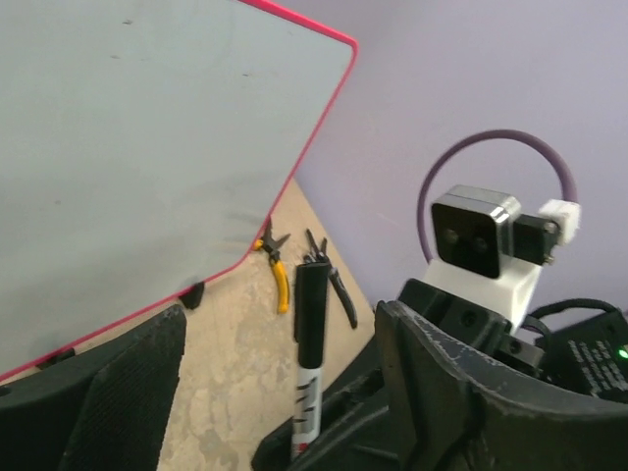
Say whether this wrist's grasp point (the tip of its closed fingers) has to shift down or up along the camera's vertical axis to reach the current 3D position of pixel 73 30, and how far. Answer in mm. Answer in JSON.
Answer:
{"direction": "up", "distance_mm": 109}

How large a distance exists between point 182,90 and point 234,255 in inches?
10.14

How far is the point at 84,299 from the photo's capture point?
29.8cm

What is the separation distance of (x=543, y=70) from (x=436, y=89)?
0.500 ft

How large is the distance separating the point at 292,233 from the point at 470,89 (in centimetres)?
35.5

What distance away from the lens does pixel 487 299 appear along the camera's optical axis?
220mm

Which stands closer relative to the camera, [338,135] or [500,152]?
[500,152]

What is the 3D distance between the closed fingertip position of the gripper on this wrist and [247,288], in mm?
391

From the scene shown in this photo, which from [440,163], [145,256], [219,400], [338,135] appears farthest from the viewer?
[338,135]

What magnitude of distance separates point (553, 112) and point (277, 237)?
44.0cm

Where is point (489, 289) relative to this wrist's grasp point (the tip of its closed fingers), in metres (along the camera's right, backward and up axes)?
(0.101, -0.073, -0.003)

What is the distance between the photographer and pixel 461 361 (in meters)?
0.092

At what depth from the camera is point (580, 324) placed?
24.5 centimetres

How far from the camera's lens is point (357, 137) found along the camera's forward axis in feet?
2.489

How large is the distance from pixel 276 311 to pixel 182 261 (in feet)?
0.634

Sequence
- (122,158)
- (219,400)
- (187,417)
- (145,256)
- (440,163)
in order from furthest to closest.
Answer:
1. (440,163)
2. (219,400)
3. (187,417)
4. (145,256)
5. (122,158)

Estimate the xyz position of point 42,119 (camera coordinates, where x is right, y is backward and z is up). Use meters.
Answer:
(-0.119, -0.183, 0.051)

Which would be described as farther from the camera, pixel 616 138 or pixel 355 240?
pixel 355 240

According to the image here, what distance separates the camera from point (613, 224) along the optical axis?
1.935 feet

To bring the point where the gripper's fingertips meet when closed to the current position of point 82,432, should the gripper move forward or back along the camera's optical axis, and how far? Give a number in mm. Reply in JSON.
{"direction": "back", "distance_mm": 68}

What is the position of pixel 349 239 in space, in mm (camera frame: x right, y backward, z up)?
(67, -797, -8)

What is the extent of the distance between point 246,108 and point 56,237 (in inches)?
5.96

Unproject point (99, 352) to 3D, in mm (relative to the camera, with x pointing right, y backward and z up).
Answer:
(-49, -95, -27)

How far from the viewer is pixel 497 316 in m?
0.210

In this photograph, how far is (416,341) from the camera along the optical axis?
0.387 ft

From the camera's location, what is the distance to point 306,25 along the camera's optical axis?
11.73 inches

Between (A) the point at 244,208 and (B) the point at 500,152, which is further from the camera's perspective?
(B) the point at 500,152
